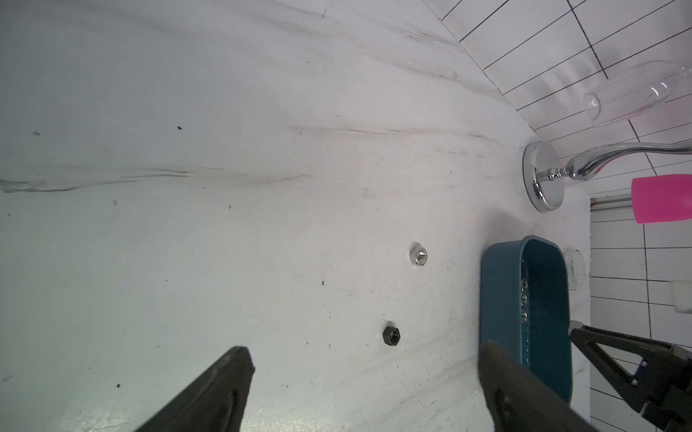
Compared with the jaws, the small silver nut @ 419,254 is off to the right.
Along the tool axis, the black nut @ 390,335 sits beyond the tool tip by thirteen centimetres.
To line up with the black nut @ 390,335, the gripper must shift right.
